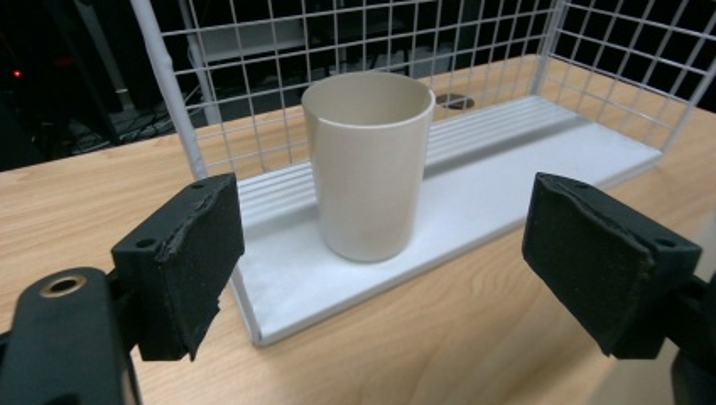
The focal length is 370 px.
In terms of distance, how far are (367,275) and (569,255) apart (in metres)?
0.16

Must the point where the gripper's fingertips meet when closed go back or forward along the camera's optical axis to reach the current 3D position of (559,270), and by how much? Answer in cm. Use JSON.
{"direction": "back", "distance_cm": 2.3}

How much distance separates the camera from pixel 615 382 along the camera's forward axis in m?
0.20

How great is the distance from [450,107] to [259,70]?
181.5 centimetres

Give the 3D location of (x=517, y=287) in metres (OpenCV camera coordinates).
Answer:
(0.107, 0.057, 0.245)

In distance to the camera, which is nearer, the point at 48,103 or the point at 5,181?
the point at 5,181

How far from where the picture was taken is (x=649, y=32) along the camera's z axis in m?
1.04

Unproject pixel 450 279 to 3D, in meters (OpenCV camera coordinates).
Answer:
(0.063, 0.052, 0.251)

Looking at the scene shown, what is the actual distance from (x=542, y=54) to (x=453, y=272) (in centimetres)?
30.8

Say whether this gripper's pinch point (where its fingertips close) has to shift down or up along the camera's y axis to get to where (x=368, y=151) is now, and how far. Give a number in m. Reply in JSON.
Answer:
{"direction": "up", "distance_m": 0.027}

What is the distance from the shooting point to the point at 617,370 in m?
0.20

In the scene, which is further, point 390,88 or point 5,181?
point 5,181

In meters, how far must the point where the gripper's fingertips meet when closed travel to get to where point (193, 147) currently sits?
0.07

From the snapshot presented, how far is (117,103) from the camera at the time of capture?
1839mm

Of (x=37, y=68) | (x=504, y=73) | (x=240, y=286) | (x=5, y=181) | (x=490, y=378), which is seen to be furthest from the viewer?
(x=37, y=68)

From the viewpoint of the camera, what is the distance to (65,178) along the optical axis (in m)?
0.34

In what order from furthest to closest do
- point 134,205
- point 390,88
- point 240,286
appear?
point 134,205, point 390,88, point 240,286

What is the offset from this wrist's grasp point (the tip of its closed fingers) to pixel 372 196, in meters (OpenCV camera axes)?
(-0.002, -0.005, 0.089)

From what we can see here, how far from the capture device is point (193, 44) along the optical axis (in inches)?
64.04

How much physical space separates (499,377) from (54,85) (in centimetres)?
202.1

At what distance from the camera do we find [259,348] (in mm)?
213

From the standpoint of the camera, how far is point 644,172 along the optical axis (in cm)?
36.0

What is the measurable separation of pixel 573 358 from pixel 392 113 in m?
0.18

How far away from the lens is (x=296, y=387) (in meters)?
0.20

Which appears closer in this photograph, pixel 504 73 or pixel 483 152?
pixel 483 152

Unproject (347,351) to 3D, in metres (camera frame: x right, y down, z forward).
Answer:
(-0.006, 0.086, 0.211)

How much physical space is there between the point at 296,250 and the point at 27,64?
6.176ft
